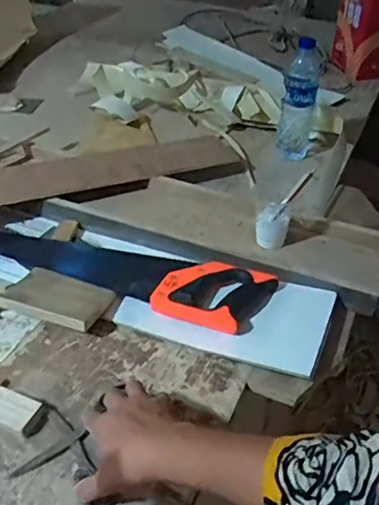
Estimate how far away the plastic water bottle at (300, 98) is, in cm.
99.0
